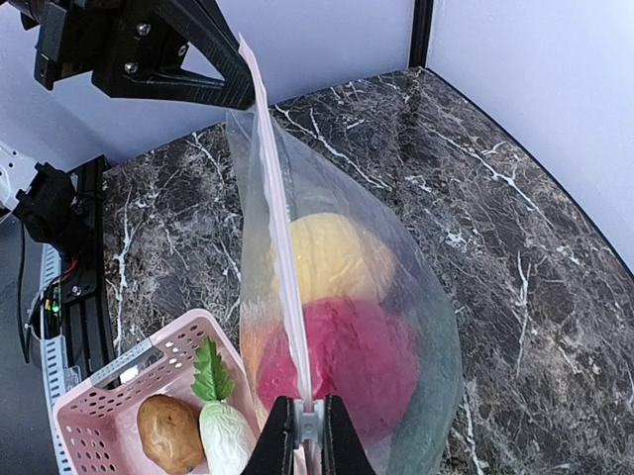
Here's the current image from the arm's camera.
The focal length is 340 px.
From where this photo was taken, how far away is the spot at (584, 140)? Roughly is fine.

39 cm

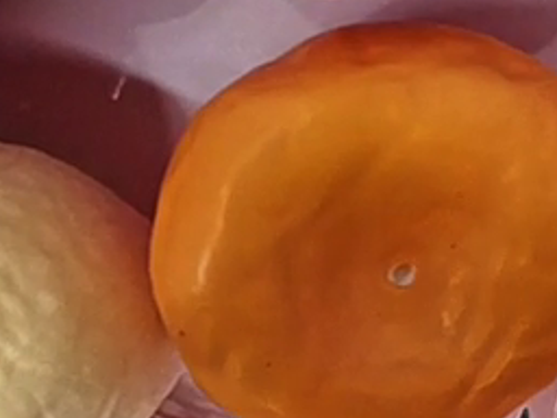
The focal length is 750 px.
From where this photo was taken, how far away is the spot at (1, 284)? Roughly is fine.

12 cm

